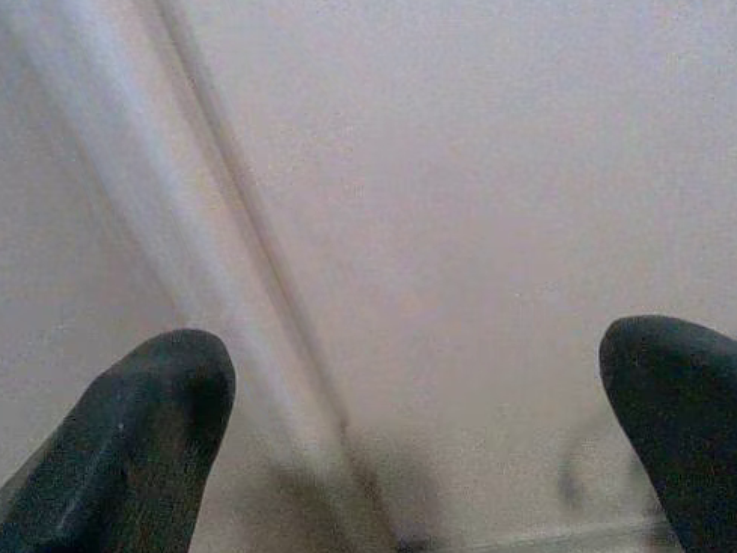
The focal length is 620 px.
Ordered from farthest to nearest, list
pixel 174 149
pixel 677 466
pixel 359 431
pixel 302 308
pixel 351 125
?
pixel 359 431 → pixel 302 308 → pixel 351 125 → pixel 174 149 → pixel 677 466

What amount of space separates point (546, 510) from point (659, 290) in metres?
0.35

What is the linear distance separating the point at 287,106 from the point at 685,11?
0.23 m

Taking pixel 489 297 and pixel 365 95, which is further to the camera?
pixel 489 297

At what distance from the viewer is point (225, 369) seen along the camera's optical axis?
98 mm

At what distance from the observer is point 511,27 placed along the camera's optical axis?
343 millimetres

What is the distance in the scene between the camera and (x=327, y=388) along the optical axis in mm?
522

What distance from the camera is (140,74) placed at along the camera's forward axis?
0.977ft

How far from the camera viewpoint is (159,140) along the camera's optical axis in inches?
12.20

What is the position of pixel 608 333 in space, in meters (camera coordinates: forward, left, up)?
(0.103, -0.040, -0.010)

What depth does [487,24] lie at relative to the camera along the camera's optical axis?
0.34 meters

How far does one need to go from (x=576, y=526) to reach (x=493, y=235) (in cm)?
41.8

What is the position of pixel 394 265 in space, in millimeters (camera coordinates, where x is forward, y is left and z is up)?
(469, -19, 8)

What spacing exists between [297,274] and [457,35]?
0.21 metres

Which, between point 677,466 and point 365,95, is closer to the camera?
point 677,466

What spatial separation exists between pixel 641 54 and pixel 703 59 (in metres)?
0.04

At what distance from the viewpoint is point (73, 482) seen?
6.3 centimetres

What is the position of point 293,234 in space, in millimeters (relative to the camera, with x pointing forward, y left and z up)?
(442, 54, 30)

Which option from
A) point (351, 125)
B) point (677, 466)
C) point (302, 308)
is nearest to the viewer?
point (677, 466)

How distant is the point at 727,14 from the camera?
33.2cm

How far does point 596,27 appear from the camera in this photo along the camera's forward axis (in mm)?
341

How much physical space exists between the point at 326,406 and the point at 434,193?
0.21 meters

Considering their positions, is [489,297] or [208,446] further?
[489,297]
